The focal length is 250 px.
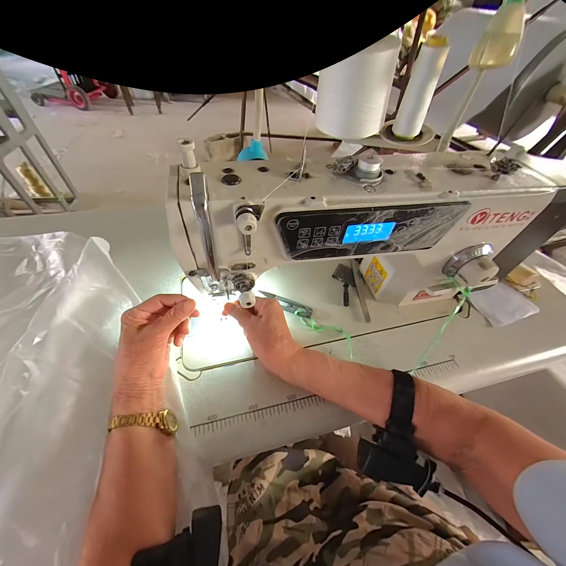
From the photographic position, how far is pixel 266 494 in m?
0.40

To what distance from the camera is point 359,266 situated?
460mm

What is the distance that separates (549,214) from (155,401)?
1.777ft

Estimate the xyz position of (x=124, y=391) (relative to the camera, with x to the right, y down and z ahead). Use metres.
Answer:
(-0.165, 0.113, 0.257)

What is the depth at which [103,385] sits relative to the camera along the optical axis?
0.28m

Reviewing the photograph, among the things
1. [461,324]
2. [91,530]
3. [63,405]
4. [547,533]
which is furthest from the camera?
[461,324]

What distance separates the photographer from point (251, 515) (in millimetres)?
381

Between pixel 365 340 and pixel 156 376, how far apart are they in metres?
0.29

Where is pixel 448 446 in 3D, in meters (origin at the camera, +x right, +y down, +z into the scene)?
(0.165, 0.163, 0.245)

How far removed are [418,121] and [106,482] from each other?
0.74 meters

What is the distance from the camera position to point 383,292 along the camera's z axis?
401 mm

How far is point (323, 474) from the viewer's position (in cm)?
46.9

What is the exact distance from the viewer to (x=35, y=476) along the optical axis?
0.23m

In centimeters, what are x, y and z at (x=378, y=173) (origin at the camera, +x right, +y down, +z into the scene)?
(9.7, -11.2, 25.2)

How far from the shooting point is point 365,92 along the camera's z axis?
1.606 ft

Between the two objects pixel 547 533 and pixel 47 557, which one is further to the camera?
pixel 47 557

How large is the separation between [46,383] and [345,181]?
1.241ft

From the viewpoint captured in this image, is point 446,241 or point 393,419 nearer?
point 393,419

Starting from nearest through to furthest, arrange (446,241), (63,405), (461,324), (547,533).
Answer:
1. (547,533)
2. (63,405)
3. (446,241)
4. (461,324)

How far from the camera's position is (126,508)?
0.690 feet

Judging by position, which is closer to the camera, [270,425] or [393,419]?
[393,419]

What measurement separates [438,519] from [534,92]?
1.82 meters

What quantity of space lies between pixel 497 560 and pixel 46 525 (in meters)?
0.40
